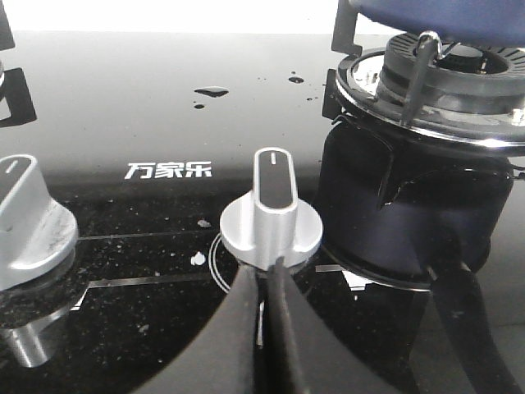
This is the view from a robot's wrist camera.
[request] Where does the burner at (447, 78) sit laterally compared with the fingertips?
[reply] 12.3 cm right
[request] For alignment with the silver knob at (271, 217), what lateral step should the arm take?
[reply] 0.4 cm right
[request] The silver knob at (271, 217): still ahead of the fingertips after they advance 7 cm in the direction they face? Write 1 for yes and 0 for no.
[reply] 0
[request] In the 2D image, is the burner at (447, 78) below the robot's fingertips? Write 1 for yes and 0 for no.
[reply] 0
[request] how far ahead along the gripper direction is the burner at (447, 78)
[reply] 17.2 cm
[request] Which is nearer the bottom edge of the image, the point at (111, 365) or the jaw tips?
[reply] the point at (111, 365)
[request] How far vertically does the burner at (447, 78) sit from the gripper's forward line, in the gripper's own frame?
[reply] 4.1 cm up
